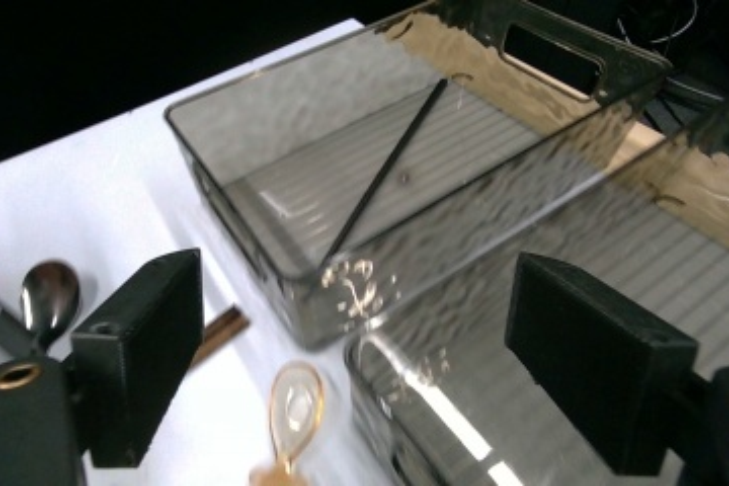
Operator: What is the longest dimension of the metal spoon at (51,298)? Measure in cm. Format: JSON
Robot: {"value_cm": 5.0}
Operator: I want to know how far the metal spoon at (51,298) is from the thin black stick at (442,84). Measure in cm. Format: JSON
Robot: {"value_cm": 33.8}
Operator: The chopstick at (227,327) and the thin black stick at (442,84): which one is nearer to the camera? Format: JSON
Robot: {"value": "chopstick"}
